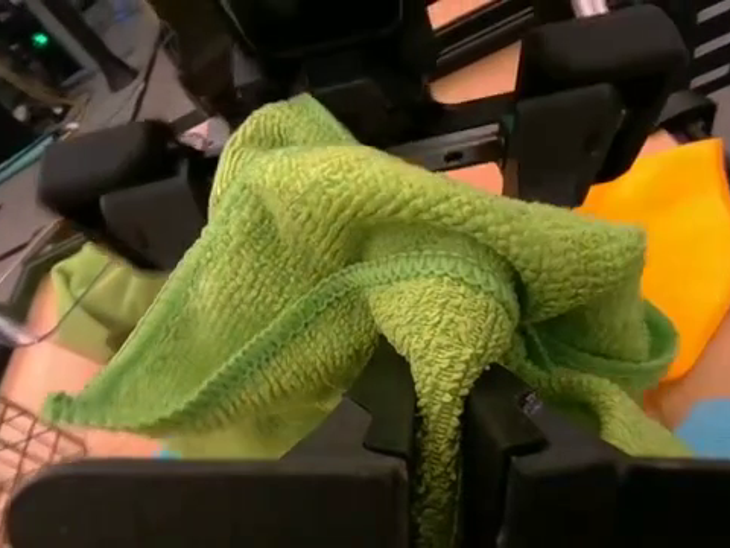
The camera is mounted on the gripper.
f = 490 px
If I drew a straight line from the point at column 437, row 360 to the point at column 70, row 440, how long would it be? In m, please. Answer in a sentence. From the point at column 437, row 360 to the point at column 70, row 440 it is 0.502 m.
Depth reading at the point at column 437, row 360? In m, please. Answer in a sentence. From the viewpoint of this photo, the point at column 437, row 360 is 0.082 m away.
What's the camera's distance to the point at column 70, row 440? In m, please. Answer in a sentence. From the look of it, the point at column 70, row 440 is 0.467 m from the camera.
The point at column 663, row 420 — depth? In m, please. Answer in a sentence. Looking through the camera, the point at column 663, row 420 is about 0.269 m away.
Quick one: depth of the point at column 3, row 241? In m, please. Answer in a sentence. The estimated depth of the point at column 3, row 241 from the camera is 3.215 m.
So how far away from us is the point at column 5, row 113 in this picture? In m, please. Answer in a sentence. Measured from the camera, the point at column 5, row 113 is 3.882 m away.
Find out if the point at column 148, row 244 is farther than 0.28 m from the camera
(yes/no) No.
